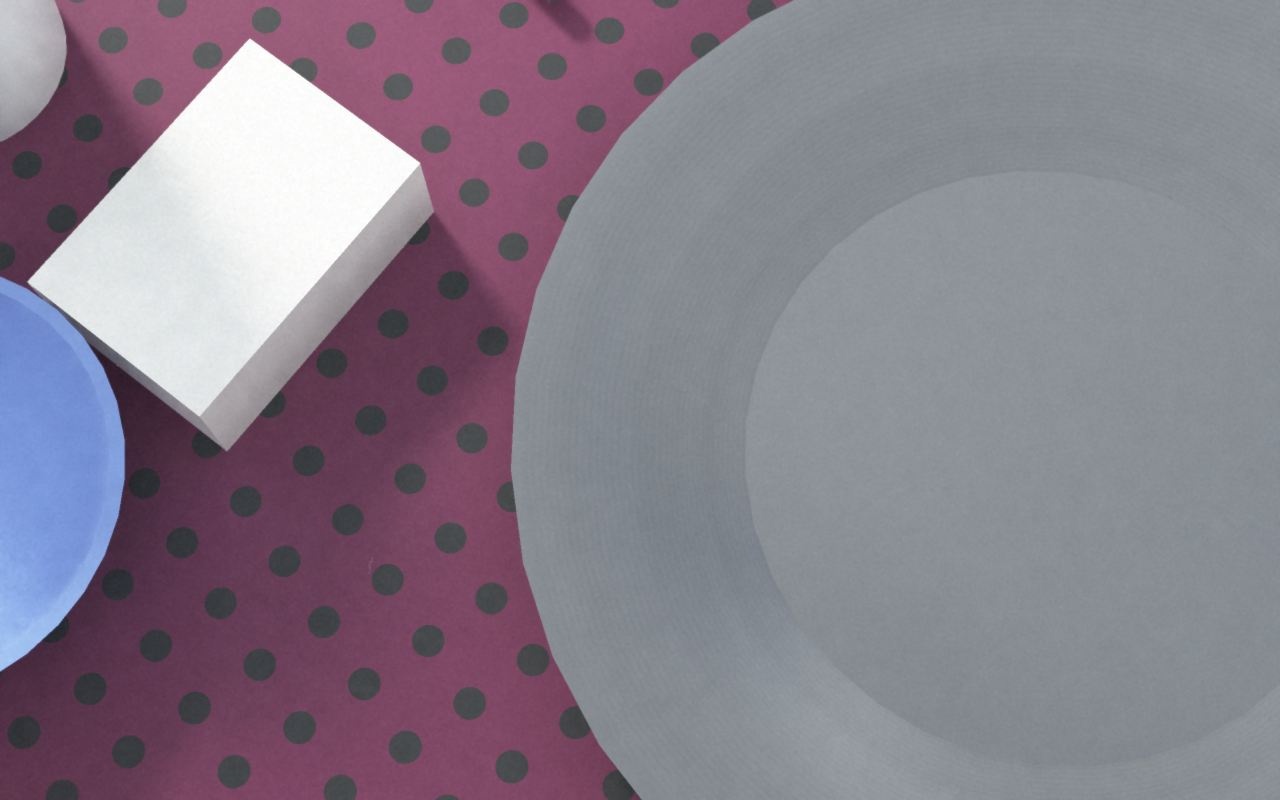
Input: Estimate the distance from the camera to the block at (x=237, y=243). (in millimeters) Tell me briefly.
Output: Looks like 399 millimeters.
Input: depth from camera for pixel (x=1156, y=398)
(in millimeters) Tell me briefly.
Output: 411 millimeters or so.
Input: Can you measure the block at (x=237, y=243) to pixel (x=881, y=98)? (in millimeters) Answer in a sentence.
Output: That's roughly 139 millimeters.
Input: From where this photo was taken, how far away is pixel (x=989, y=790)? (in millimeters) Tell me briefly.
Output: Looks like 386 millimeters.
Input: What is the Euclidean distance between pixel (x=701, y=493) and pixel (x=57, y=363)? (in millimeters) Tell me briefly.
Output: Looks like 134 millimeters.
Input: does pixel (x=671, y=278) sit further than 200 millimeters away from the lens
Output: yes
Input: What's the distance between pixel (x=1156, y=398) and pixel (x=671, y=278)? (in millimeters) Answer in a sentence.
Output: It's about 104 millimeters.
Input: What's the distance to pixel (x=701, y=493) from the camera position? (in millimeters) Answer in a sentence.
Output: Its depth is about 402 millimeters.
